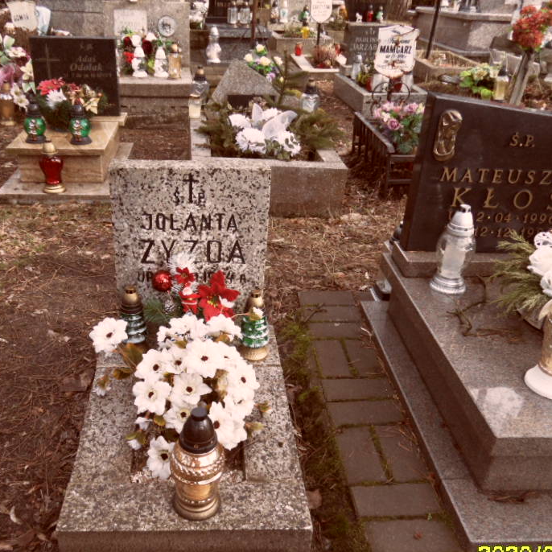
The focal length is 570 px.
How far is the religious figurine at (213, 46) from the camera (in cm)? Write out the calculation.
Edges: (213, 25), (213, 63)
True size: about 33.4 cm
Size in the image = 63 - 25 = 38 px
Distance = focal length * true size / size in the image = 570 * 33.4 / 38 = 501.0 cm
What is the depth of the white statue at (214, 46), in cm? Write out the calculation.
Edges: (213, 25), (213, 63)
True size: about 33.4 cm
Size in the image = 63 - 25 = 38 px
Distance = focal length * true size / size in the image = 570 * 33.4 / 38 = 501.0 cm
